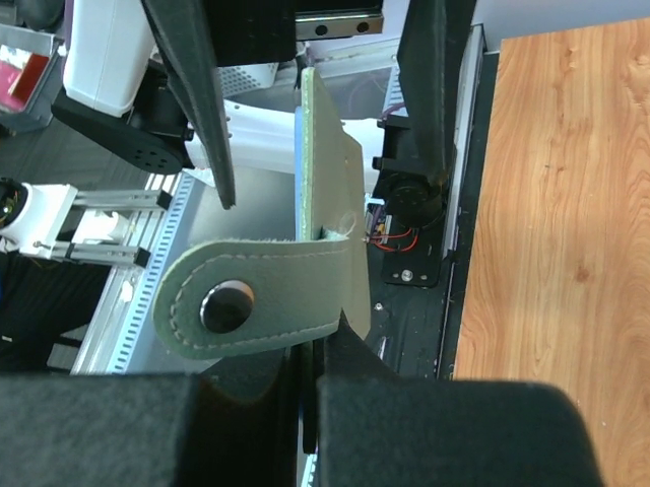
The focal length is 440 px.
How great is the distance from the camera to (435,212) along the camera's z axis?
1.660 feet

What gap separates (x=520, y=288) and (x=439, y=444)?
48.3 cm

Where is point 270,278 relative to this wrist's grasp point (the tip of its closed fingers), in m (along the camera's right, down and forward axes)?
(-0.006, -0.012, -0.070)

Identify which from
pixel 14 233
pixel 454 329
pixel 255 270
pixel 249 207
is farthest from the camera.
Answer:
pixel 14 233

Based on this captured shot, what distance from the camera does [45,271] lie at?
0.95 meters

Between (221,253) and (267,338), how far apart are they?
1.9 cm

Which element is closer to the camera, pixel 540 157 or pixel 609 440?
pixel 609 440

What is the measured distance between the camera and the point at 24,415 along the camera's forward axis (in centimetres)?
3.2

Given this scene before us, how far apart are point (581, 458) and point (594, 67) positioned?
63.7cm

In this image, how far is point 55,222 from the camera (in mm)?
861

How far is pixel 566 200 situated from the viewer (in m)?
0.48

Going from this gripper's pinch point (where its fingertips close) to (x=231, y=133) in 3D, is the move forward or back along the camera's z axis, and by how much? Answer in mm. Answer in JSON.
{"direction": "forward", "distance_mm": 281}

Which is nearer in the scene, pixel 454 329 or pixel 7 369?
pixel 454 329

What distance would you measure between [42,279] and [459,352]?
901 mm

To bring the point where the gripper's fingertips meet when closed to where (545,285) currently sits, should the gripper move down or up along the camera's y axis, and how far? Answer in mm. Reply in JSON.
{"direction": "down", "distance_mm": 26}

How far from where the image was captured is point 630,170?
464 millimetres

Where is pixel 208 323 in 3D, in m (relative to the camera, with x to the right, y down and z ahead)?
(-0.018, 0.012, 0.068)

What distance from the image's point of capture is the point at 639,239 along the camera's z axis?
0.43 metres

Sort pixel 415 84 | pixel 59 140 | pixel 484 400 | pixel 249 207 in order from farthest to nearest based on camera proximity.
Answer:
pixel 59 140
pixel 249 207
pixel 415 84
pixel 484 400

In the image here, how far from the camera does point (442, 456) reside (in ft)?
0.10

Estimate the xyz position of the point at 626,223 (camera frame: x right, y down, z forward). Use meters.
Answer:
(0.314, -0.021, 0.446)

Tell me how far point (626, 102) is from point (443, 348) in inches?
14.00

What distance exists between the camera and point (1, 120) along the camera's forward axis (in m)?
3.12

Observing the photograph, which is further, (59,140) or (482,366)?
(59,140)

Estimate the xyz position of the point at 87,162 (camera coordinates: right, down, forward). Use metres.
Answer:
(-1.413, -0.482, 2.614)

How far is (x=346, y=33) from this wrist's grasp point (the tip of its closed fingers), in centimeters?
13.4
